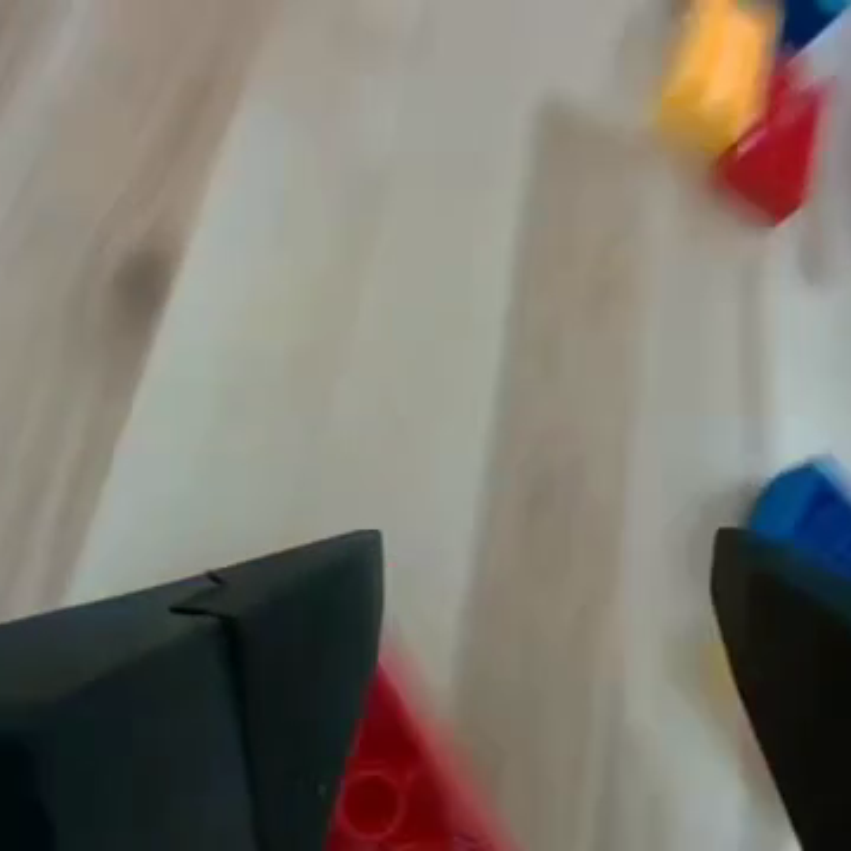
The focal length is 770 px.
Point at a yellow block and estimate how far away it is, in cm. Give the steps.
Pixel: (712, 105)
Edges: (676, 57), (765, 88)
Span in pixels = sqrt((765 - 676)^2 + (88 - 57)^2) = 94 px
Actual span: about 3.6 cm
Depth = focal length * actual span / span in pixels = 770 * 3.6 / 94 = 29.5 cm
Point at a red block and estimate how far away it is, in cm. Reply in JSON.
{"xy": [764, 169], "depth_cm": 27.9}
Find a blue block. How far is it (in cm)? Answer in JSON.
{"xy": [811, 511], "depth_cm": 22.4}
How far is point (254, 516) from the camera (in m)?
0.172
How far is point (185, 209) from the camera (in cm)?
18.7
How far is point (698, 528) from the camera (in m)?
0.231
